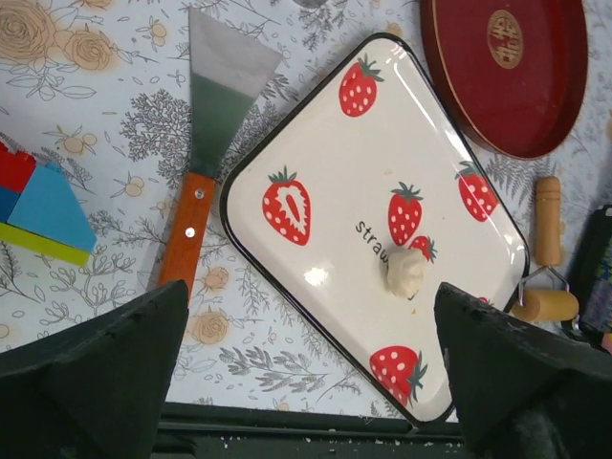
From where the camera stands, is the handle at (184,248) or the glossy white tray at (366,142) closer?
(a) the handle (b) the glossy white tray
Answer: a
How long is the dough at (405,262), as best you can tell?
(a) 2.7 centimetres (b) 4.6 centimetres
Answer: b
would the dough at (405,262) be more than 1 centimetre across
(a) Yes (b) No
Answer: a
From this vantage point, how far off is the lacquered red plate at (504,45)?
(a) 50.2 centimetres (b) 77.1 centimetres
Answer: a
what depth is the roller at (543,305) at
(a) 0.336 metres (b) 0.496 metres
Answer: b
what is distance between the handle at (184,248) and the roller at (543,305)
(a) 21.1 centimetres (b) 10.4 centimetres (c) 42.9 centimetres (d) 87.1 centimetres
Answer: c
